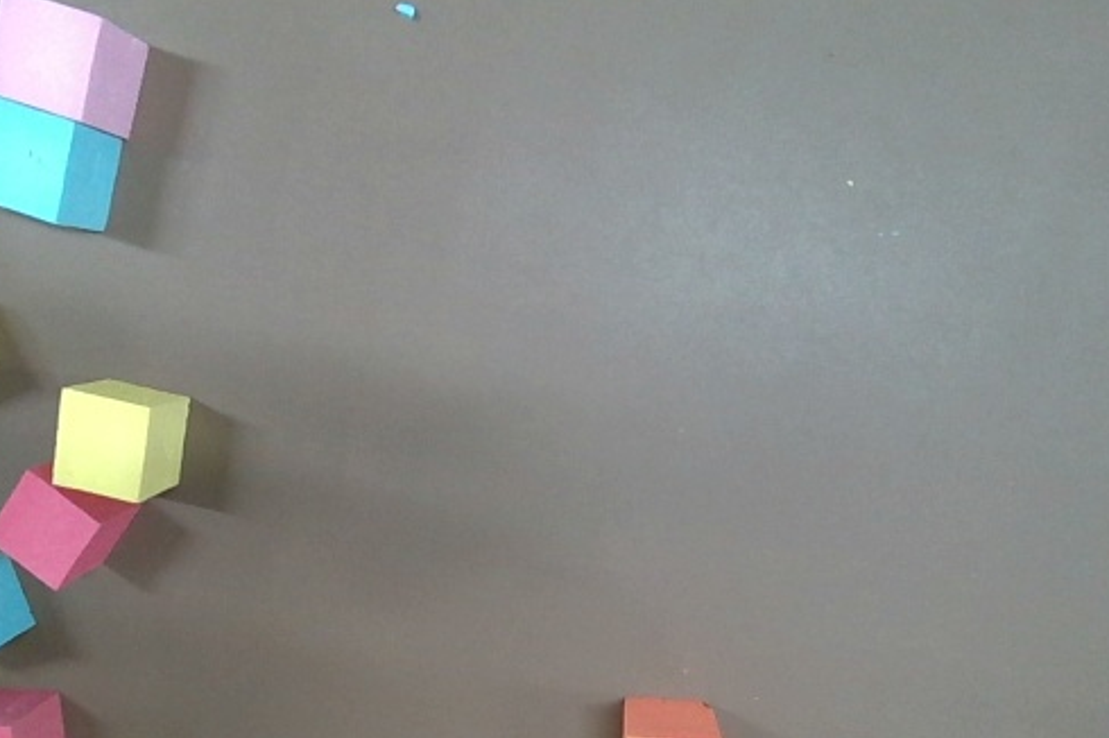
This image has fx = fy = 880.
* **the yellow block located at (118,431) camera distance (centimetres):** 54.6
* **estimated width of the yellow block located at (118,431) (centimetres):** 7.6
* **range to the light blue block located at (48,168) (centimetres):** 51.7
